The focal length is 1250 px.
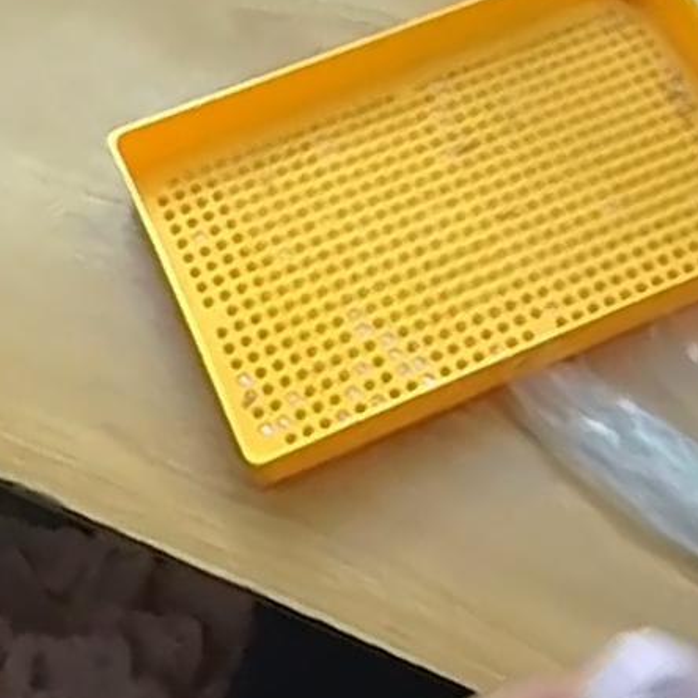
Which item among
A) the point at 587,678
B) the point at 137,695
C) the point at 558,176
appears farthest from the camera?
the point at 137,695

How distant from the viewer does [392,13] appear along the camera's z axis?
1.866ft

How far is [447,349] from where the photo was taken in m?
0.479

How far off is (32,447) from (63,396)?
0.073 feet

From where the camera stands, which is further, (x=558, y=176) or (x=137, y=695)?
(x=137, y=695)

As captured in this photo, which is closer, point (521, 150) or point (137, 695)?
point (521, 150)

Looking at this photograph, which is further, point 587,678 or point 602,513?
point 602,513

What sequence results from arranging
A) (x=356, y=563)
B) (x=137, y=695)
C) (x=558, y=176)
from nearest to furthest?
(x=356, y=563)
(x=558, y=176)
(x=137, y=695)

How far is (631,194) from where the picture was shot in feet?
1.662

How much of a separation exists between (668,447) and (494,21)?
8.01 inches

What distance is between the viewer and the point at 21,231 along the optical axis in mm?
513

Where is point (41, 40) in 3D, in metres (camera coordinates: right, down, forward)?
(-0.138, -0.139, 0.549)

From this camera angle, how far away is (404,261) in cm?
49.4

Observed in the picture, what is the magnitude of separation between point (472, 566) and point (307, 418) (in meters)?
0.080

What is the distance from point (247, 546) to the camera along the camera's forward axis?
45.5 cm

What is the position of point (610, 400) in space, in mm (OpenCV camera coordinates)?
(96, 18, 463)

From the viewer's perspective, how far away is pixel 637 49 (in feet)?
1.757

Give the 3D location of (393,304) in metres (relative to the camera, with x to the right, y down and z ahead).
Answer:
(0.017, -0.018, 0.487)

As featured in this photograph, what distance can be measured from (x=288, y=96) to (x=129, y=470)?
0.173 m

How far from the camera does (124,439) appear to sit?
1.549 ft

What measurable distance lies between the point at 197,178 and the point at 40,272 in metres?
0.074

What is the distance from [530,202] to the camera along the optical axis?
504 mm
